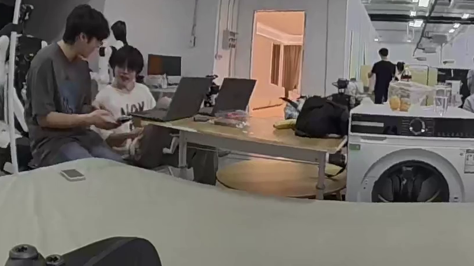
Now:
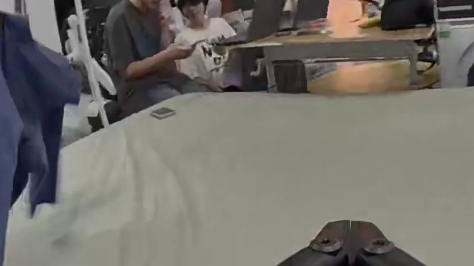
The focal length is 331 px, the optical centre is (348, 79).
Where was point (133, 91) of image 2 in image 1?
[46, 140]
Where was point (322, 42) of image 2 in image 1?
[235, 137]
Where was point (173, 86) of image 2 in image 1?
[85, 146]
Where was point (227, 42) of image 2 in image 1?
[145, 117]
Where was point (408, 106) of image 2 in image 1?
[308, 217]
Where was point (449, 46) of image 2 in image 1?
[358, 159]
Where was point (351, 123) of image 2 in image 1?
[251, 228]
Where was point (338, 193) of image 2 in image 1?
out of view
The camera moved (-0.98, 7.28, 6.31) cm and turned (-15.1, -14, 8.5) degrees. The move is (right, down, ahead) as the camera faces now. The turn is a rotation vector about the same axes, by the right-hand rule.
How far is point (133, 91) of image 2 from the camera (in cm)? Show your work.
Same point in image 1: (46, 140)
Lens distortion: too large to triangulate
Estimated depth ~ 145.7 cm
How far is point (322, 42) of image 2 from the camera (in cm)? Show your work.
Same point in image 1: (235, 137)
Lens distortion: too large to triangulate
Estimated depth ~ 134.0 cm
